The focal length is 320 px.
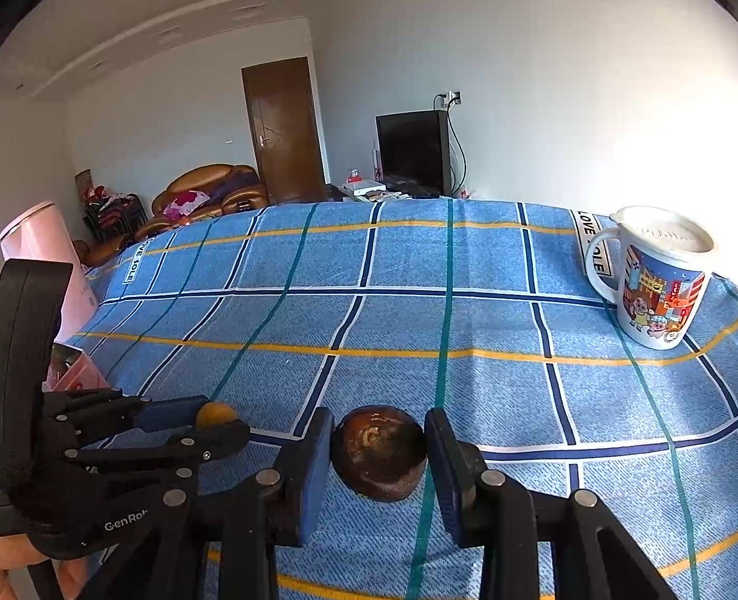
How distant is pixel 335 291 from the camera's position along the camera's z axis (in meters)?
0.29

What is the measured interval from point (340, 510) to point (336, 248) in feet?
0.83

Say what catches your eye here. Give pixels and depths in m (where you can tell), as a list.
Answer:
- yellow fruit (216, 414): 0.165 m
- pink container (45, 253)
- dark brown round fruit (379, 452): 0.103 m

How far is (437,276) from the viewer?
0.934 ft

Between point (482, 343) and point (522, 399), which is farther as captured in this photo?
point (482, 343)

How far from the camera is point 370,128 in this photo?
2.49m

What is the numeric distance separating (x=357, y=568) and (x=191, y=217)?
132.40 inches

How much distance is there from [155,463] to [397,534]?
11.3 cm

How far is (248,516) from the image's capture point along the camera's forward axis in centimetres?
5.7

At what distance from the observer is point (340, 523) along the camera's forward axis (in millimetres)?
120

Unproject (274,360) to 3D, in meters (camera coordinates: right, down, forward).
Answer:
(-0.071, 0.045, 0.228)

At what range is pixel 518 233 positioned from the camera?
0.938 ft

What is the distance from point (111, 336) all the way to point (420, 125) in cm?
158.7

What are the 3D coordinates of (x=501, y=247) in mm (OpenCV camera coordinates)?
(126, -53, 284)

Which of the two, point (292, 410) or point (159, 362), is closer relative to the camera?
point (292, 410)

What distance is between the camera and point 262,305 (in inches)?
11.71

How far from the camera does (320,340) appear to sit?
242 millimetres

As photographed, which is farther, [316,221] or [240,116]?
[240,116]
